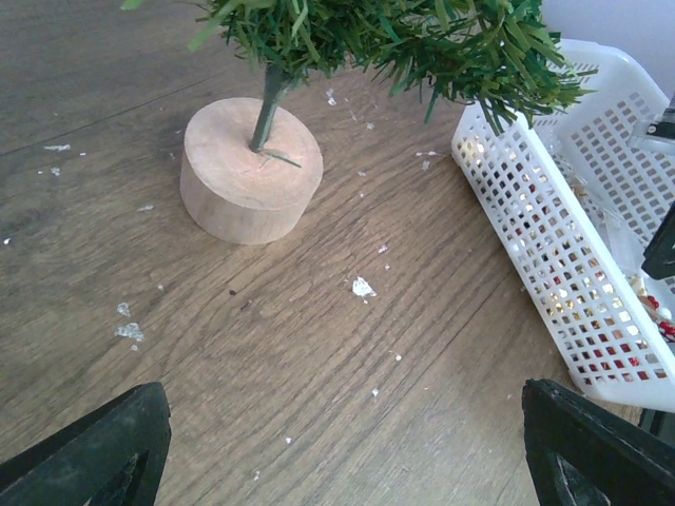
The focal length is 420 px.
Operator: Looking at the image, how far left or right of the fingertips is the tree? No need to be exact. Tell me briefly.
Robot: Something like 2 inches right.
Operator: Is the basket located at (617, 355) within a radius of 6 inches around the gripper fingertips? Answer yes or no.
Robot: no
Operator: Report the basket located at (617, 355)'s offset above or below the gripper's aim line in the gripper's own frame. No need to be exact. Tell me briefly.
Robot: Move 5 inches down.
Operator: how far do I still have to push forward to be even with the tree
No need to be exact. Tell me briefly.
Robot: I'd say 3 inches.
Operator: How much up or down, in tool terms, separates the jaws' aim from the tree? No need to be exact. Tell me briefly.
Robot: Looks like 3 inches up.
